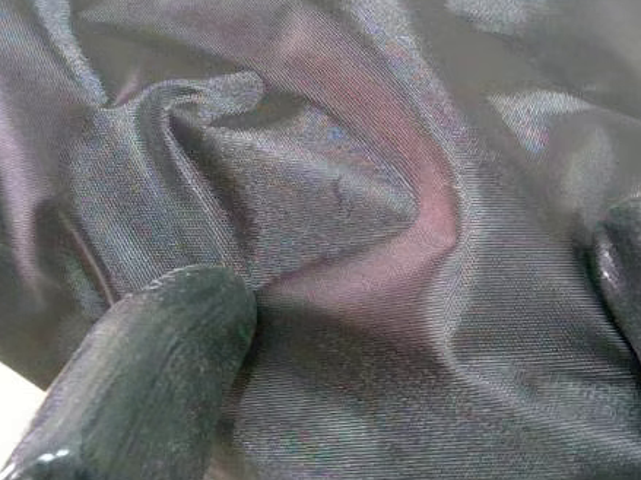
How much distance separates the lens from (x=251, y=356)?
0.328 feet

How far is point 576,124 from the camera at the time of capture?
0.359 ft

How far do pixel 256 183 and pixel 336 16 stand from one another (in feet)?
0.12

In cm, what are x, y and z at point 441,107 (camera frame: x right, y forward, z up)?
(2.2, 10.5, 2.4)

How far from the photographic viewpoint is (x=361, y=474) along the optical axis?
90 mm

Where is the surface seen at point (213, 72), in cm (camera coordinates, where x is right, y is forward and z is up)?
(-2.1, 11.9, 3.4)

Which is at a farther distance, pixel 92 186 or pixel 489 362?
pixel 92 186

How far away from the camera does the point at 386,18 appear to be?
114 mm

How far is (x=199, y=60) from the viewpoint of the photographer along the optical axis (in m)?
0.12

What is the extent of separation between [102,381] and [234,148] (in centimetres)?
5.6

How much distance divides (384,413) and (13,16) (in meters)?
0.11

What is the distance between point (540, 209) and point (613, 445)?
0.04 m

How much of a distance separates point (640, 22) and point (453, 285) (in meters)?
0.09

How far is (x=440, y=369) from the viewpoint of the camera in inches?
3.56

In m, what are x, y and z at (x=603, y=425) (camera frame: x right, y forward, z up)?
(0.042, 0.085, -0.028)

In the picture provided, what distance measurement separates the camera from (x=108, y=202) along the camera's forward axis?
111 mm

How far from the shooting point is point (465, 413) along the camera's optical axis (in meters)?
0.09

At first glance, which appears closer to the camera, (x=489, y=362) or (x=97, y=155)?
(x=489, y=362)

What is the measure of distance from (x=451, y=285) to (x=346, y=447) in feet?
0.10

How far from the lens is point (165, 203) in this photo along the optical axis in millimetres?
110
